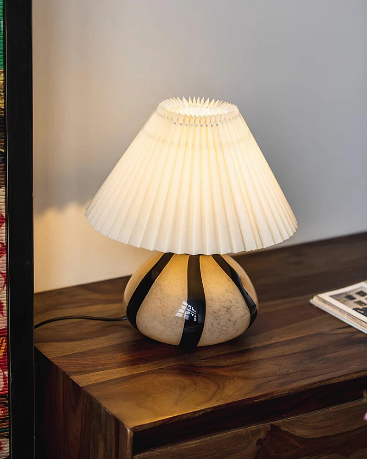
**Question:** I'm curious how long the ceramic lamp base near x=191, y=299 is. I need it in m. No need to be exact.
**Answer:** 0.2 m

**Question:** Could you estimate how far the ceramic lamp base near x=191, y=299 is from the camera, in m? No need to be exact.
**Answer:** 1.3 m

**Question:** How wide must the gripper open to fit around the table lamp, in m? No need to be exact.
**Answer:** 0.3 m

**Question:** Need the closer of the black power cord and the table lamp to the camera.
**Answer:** the table lamp

